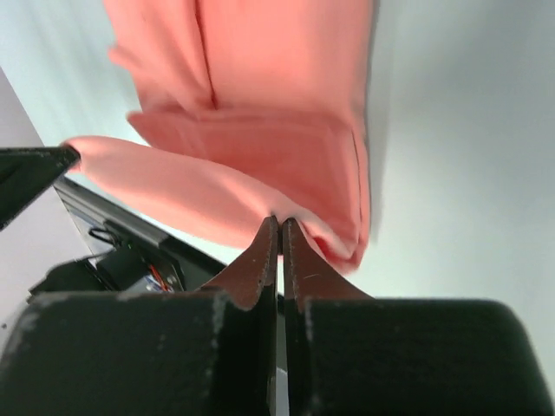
The distance between the lens and point (257, 47) is 20.0 cm.
The distance between the lens and point (339, 42) is 17.1 cm.
The distance between the lens and point (291, 157) is 23.5 cm.
The distance between the lens and point (512, 248) is 17.1 cm.
The distance between the lens and point (101, 284) is 50.5 cm.
The distance between the lens and point (329, 42) is 17.3 cm.
